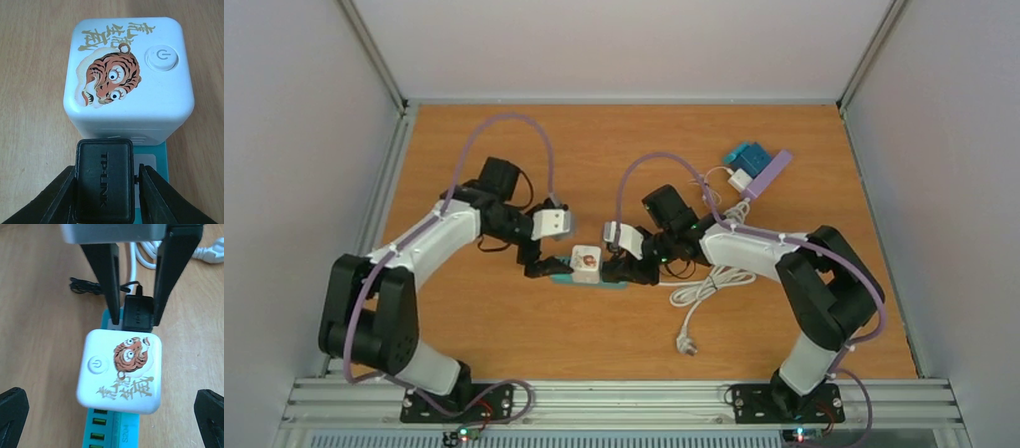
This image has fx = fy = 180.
Question: Determine the distance from the cube at 128,74 to the surface at 194,37. Use inches.
Answer: 5.9 inches

Question: Please identify which of the black plug at 104,180 and the strip at 161,161 is nearest the camera.
Answer: the black plug

Question: Determine whether the cube at 128,74 is located at a distance greater than 5 inches from the camera. Write 1 for yes and 0 for no.
Answer: 0

